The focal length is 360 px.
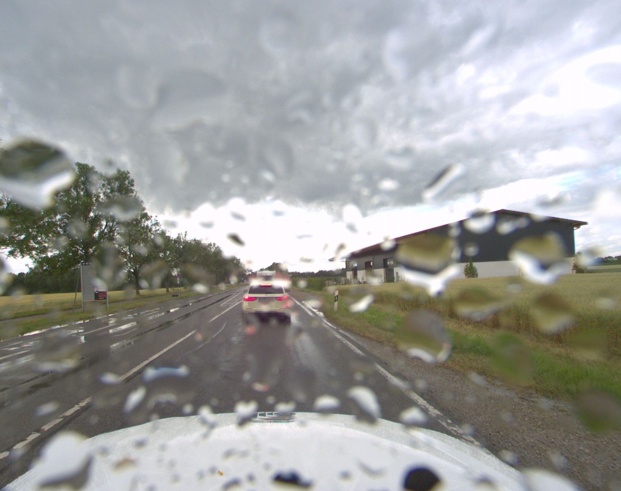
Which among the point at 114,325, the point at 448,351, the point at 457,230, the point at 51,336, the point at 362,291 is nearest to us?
the point at 448,351

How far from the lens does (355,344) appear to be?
8217 mm

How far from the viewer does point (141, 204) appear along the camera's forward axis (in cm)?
3258

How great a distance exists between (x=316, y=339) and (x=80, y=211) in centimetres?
2927

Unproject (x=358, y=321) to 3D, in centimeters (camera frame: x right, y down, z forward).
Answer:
(142, 236, 1132)

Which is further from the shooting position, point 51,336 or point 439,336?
point 51,336

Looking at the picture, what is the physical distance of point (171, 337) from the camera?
29.7 feet

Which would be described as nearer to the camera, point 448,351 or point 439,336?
point 448,351

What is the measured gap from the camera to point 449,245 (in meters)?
57.1

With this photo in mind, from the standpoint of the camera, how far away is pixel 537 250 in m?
58.5

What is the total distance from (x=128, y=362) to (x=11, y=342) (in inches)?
279

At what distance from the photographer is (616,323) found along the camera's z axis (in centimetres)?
808

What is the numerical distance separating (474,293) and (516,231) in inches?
1942

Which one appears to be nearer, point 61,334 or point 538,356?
point 538,356

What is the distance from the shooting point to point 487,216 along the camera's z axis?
5815 centimetres

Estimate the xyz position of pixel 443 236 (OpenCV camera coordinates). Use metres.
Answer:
(19.36, -0.99, 57.08)

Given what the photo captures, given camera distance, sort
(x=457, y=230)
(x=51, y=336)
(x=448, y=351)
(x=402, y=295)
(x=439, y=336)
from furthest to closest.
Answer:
(x=457, y=230)
(x=402, y=295)
(x=51, y=336)
(x=439, y=336)
(x=448, y=351)

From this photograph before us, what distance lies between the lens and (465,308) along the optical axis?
14056mm

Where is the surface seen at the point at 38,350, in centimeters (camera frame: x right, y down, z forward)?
(-684, 259, 795)

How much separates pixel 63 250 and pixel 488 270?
5564cm

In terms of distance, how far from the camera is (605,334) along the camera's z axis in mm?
8407

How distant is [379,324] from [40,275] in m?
31.2

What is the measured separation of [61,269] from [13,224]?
28.5 ft
